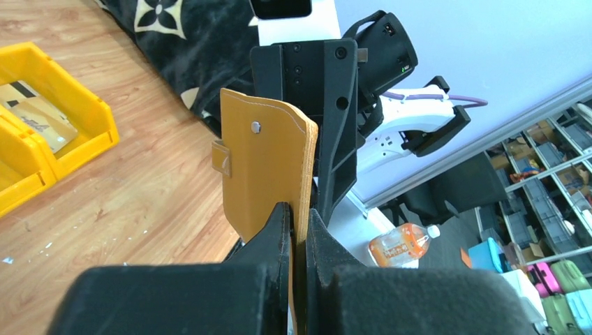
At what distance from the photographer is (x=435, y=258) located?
3114mm

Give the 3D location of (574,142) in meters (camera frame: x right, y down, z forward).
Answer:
(4.065, -0.425, 4.424)

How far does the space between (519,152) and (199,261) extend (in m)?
6.066

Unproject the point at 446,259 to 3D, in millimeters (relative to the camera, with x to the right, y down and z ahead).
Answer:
(1590, 979, 3282)

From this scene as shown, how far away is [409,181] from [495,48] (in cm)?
40.9

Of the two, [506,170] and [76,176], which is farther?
[506,170]

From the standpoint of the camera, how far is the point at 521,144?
525.1 cm

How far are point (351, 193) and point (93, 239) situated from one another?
0.724m

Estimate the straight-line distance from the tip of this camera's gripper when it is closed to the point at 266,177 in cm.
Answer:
2.2

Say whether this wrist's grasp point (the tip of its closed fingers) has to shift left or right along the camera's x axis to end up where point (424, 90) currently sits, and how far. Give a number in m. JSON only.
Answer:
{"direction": "right", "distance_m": 0.187}

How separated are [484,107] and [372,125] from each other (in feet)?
1.819

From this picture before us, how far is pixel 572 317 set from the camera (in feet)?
9.763

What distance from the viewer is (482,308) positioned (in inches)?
1.24

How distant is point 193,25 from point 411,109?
0.475 metres

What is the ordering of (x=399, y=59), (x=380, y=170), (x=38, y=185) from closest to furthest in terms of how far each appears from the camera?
(x=399, y=59) < (x=38, y=185) < (x=380, y=170)

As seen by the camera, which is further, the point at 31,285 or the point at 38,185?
the point at 38,185

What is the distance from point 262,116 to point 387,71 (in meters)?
0.172

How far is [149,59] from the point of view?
0.662 m

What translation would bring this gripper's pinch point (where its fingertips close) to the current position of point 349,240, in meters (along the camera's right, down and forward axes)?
(0.139, 0.183, 0.722)

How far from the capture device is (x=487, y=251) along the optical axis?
3.664m

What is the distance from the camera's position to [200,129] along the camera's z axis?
2.277ft

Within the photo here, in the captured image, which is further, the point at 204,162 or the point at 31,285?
the point at 204,162

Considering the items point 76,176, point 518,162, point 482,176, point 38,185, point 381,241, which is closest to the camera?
point 38,185

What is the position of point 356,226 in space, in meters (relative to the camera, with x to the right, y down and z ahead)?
(0.170, 0.172, 0.931)

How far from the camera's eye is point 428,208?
2.407 meters

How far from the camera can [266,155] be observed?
0.147 meters

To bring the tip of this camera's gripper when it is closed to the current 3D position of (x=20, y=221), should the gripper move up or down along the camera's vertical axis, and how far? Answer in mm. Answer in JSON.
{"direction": "down", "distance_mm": 49}
